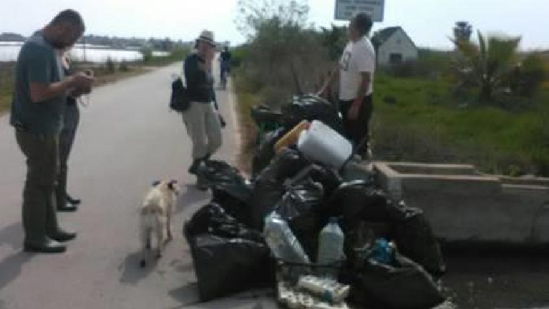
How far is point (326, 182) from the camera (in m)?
6.789
